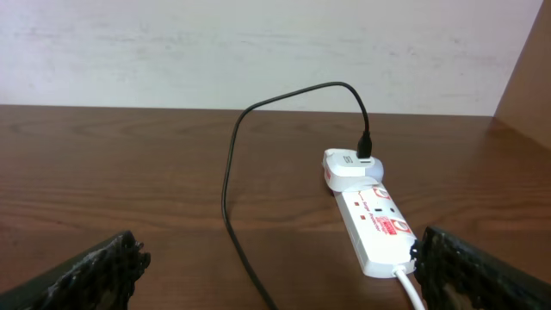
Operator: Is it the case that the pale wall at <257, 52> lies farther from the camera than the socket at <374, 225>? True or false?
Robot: True.
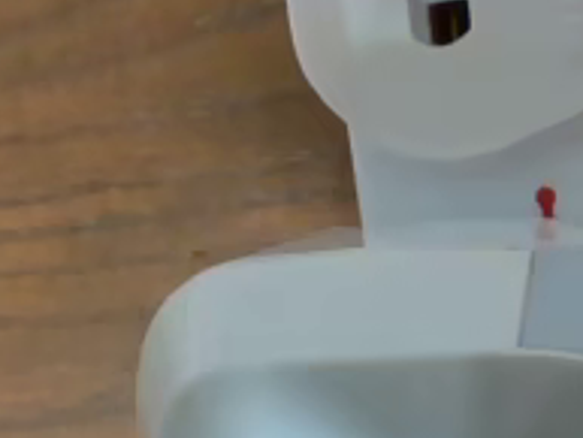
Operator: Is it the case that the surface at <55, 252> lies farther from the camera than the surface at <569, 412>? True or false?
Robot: True.
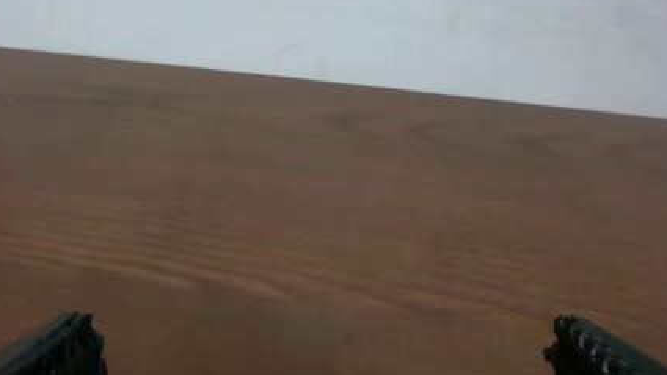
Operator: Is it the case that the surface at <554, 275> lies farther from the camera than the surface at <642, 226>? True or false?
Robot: False.
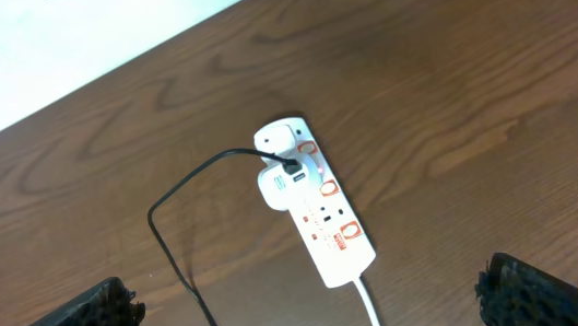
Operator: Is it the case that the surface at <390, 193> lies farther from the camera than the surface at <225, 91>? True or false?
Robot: False.
